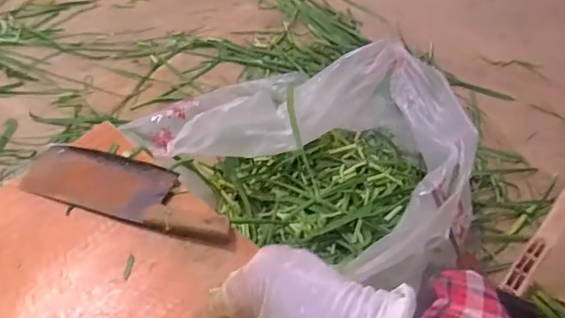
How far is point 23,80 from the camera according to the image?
3.905 ft

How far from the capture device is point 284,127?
87.8cm

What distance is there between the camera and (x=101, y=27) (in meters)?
1.33

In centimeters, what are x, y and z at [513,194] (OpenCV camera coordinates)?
(48.0, 7.3, 111.2)

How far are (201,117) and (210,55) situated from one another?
19.35 inches

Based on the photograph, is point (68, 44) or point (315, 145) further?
point (68, 44)

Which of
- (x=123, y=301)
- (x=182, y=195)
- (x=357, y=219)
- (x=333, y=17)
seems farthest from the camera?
(x=333, y=17)

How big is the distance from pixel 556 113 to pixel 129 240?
3.487ft

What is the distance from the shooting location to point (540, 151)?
1.23 metres

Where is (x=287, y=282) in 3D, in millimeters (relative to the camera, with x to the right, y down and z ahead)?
(3, 73, 313)

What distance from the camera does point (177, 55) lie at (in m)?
1.29

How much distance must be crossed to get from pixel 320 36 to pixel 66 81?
63.7 centimetres

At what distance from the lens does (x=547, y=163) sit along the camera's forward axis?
120.7 cm

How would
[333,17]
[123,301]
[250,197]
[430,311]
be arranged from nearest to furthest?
[430,311] → [123,301] → [250,197] → [333,17]

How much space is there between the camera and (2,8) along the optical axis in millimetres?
1326

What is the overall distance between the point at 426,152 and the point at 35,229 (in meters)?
0.58

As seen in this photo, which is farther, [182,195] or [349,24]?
[349,24]

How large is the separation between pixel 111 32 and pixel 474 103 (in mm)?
904

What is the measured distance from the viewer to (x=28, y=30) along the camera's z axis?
4.243 ft

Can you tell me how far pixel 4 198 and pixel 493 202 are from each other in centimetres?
87.8

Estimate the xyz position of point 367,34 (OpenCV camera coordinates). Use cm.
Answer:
(22.9, -33.5, 142.6)

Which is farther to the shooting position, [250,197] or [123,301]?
[250,197]

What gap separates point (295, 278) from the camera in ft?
1.04
